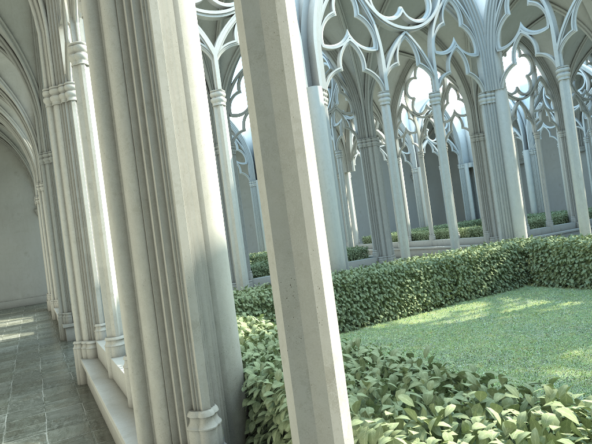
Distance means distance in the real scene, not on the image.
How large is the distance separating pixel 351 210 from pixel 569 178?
366 inches

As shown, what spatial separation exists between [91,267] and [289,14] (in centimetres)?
605

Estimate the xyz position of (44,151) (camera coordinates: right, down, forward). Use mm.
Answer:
(-5421, -1516, 11064)

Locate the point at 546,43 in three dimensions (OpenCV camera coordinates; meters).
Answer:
(9.03, -6.43, 18.48)

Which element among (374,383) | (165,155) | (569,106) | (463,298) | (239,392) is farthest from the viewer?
(569,106)

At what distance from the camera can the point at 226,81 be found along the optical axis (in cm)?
1296

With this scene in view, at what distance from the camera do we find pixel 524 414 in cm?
181

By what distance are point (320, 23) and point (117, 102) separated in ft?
22.9

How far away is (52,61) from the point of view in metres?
6.99

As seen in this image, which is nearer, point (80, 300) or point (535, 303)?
point (80, 300)

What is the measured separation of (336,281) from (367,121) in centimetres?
847

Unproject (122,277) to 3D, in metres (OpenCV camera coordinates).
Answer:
(-0.98, 0.32, 2.91)

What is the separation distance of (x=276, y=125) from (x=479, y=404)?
1.42m

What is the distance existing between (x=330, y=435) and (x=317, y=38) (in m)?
8.36

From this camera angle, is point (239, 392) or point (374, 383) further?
point (239, 392)

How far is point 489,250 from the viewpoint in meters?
9.36

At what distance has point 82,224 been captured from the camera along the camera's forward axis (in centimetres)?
690

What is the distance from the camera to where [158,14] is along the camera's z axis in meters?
2.81

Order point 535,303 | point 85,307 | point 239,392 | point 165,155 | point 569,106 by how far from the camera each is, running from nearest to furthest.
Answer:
point 165,155 < point 239,392 < point 85,307 < point 535,303 < point 569,106

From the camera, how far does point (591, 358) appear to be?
16.3 ft

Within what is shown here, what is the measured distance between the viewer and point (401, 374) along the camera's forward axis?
278 centimetres

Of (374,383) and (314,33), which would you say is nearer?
(374,383)

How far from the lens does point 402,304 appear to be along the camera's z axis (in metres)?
8.21
